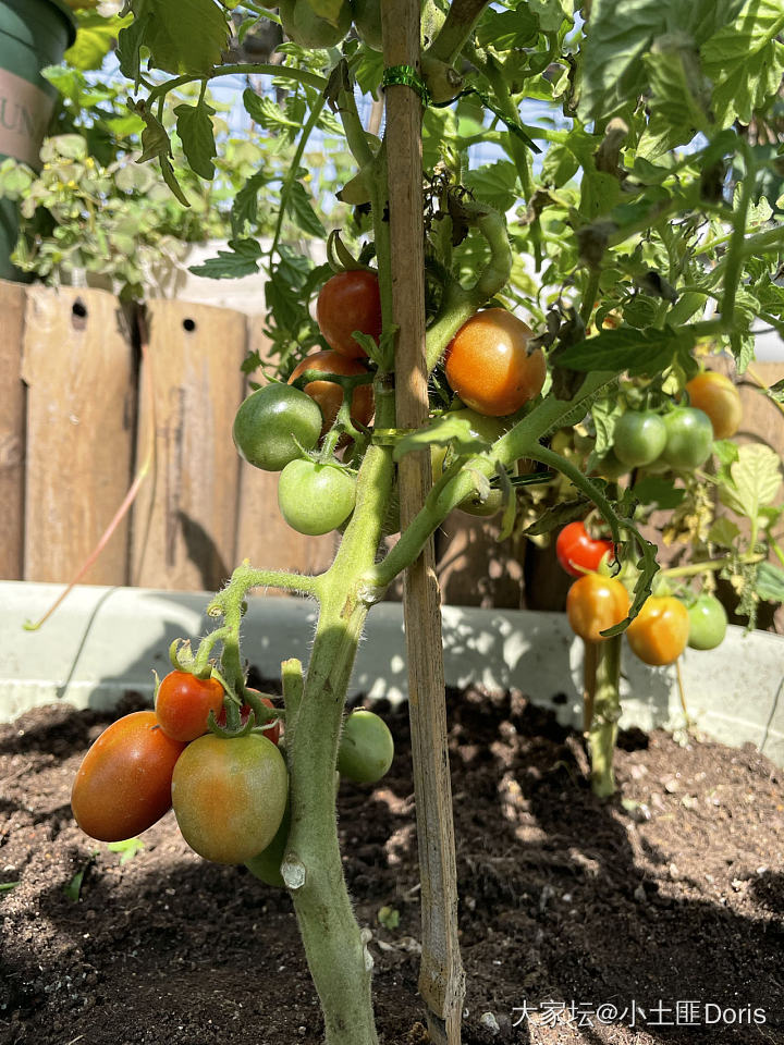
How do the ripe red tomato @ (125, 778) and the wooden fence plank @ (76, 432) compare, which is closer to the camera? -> the ripe red tomato
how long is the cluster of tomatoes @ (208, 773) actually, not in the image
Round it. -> around 11 cm
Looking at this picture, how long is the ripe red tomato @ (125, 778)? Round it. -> around 5 cm
